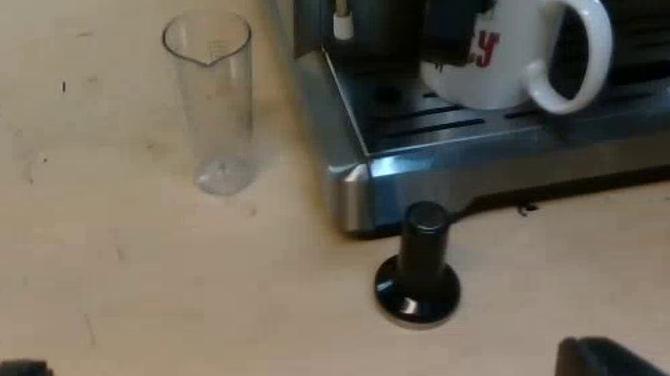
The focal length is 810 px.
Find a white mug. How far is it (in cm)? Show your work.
Pixel: (515, 36)
Endpoints: (421, 75), (609, 18)
Apparent size = sqrt((609 - 421)^2 + (75 - 18)^2) = 196 px
True size ≈ 11.9 cm
Depth = focal length * true size / apparent size = 810 * 11.9 / 196 = 49.2 cm
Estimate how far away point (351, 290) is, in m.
0.48
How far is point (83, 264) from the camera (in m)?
0.50
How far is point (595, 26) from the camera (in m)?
0.43
